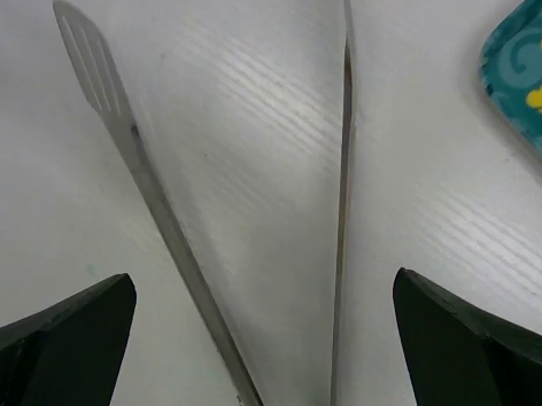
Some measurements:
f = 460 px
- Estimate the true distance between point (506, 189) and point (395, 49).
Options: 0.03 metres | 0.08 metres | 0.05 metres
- 0.08 metres
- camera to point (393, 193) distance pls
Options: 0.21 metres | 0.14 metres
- 0.21 metres
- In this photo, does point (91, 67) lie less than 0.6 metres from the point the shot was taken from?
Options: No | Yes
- Yes
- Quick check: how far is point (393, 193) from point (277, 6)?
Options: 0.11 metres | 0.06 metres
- 0.11 metres
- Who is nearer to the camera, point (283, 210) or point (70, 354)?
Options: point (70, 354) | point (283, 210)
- point (70, 354)
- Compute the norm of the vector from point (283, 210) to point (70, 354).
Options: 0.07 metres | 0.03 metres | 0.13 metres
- 0.13 metres
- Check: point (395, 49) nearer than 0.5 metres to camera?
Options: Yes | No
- Yes
